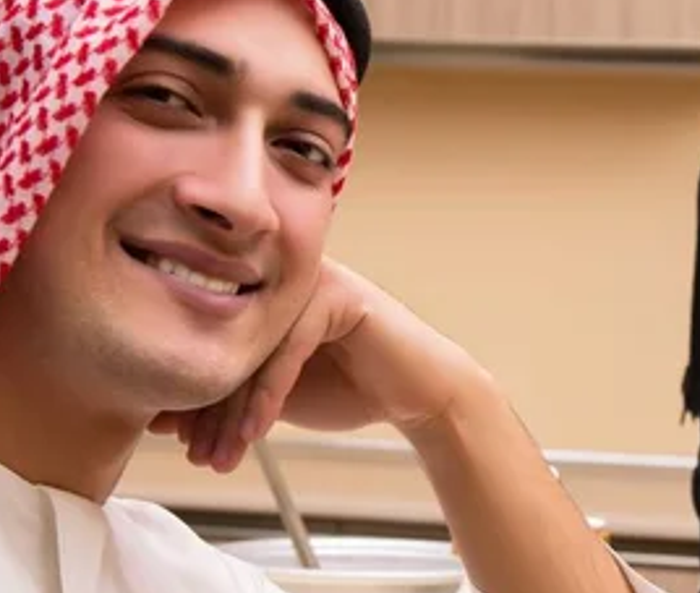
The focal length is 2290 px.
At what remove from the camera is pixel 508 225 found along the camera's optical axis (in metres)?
3.49

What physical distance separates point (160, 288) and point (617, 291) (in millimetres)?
2425

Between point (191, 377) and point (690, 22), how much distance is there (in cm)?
214

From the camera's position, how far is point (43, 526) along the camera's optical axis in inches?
42.8

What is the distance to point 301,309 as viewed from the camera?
117 centimetres

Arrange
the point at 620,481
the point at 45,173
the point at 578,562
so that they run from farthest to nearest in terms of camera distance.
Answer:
1. the point at 620,481
2. the point at 578,562
3. the point at 45,173

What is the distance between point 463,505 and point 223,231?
262 mm

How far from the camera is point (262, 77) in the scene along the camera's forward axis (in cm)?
108

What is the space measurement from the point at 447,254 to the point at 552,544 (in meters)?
2.30

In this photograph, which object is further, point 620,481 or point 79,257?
point 620,481

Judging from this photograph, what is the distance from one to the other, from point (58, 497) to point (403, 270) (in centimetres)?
249

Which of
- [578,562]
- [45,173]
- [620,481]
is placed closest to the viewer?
[45,173]

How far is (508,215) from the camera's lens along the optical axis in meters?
3.49

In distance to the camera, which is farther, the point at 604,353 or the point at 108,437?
the point at 604,353

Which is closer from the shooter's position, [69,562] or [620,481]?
[69,562]

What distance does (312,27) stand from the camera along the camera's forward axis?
3.73ft

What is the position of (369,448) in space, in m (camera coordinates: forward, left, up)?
(3.40, -0.03, -0.22)

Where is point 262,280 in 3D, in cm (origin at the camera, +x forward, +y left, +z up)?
(111, 4, 1)

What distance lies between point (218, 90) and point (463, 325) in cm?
245

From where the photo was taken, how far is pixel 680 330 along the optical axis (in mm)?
3402

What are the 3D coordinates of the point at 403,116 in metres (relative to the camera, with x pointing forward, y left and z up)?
(3.55, -0.08, 0.28)

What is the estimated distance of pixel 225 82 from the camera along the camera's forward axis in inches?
42.5

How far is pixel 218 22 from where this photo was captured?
1.09 meters
